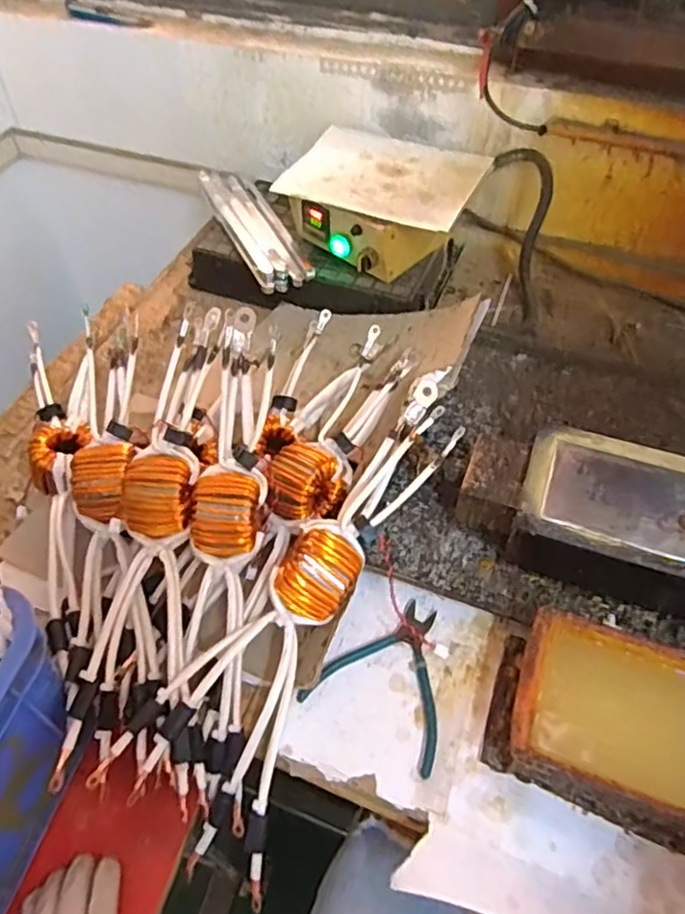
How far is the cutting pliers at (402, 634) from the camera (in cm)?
57.9
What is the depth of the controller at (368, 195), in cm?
90.0
